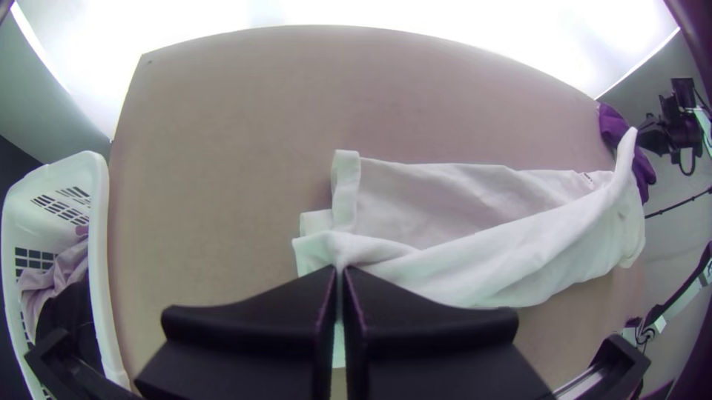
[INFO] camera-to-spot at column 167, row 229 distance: 193 millimetres.
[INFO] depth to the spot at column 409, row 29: 313 millimetres.
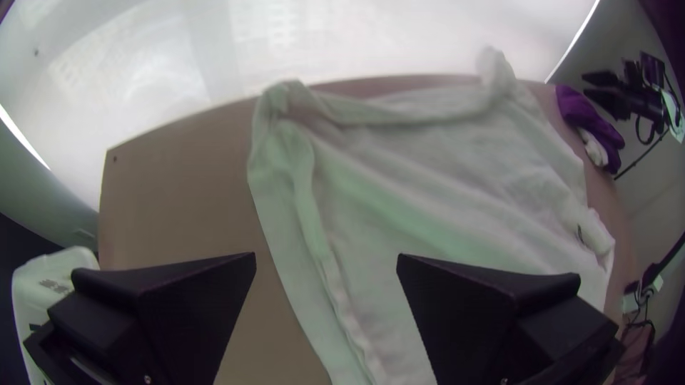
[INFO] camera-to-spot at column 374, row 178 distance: 263 millimetres.
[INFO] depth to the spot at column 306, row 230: 234 millimetres.
